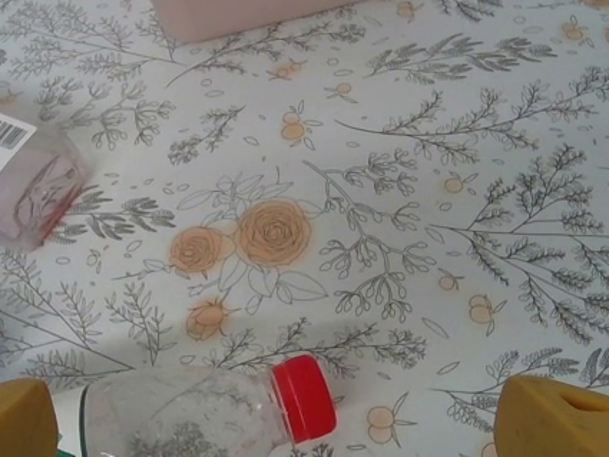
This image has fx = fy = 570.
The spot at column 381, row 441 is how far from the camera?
About 243 mm.

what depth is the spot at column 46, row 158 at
About 287 mm.

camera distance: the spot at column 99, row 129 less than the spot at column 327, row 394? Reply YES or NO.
NO.

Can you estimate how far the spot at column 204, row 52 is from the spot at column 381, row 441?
About 255 mm.

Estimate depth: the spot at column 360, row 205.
About 297 mm.

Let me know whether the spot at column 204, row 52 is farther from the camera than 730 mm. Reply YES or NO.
NO.

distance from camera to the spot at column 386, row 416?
About 248 mm.

